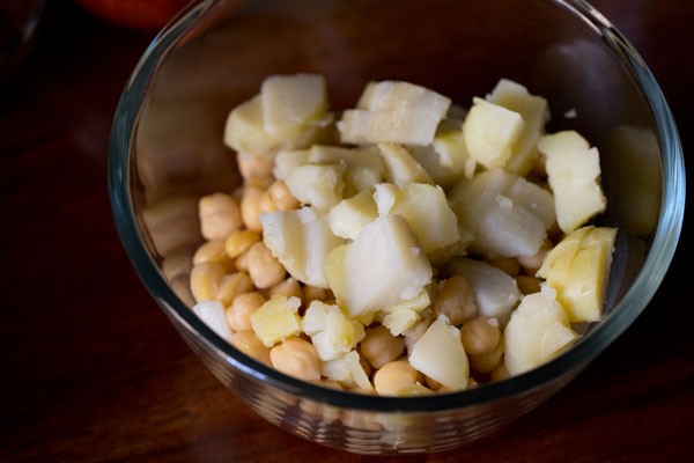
dist the diced potato at (x=395, y=115) to the chickpea at (x=296, y=359) = 7 cm
grip width for the food in bowl at (x=401, y=236) = 10 cm
the food in bowl at (x=401, y=236) depth = 36 cm
